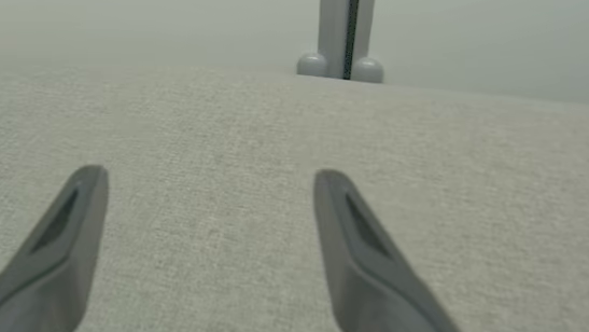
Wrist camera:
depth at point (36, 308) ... 2.8 inches
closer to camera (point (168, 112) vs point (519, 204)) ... Point (519, 204)
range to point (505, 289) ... 9.4 inches
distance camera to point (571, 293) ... 9.5 inches
